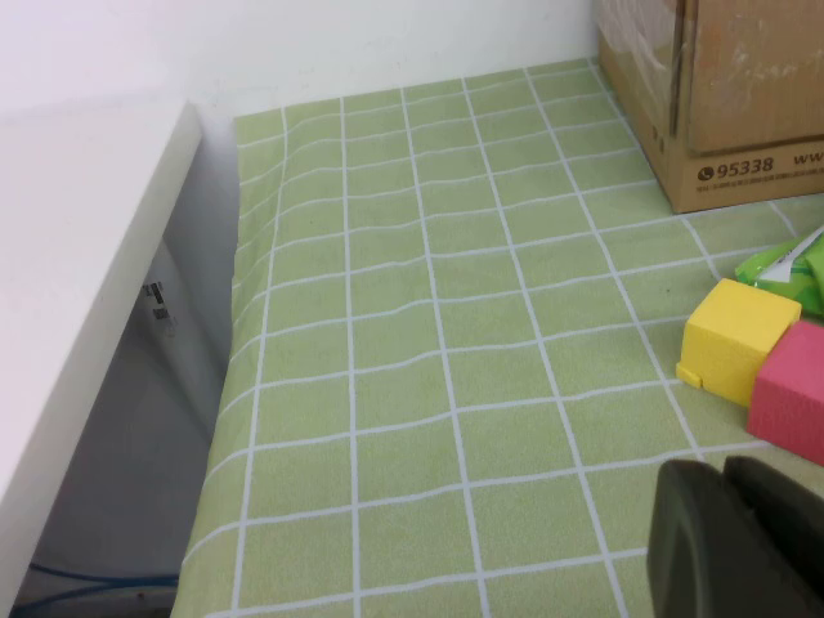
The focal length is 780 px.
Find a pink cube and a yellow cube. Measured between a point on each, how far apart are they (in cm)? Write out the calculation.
Pink cube: pixel (792, 393), depth ≈ 30.7 cm
Yellow cube: pixel (734, 337), depth ≈ 33.1 cm
Gap in the image plane ≈ 2.5 cm
Depth gap = 33.1 - 30.7 = 2.4 cm
Total distance = √(gap in the image plane² + depth gap²) = √(2.5² + 2.4²) = 3.5 cm
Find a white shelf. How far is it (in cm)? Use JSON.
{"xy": [77, 258], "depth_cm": 48.0}
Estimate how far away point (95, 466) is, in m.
0.966
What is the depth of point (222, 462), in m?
0.378
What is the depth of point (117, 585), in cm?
115.4
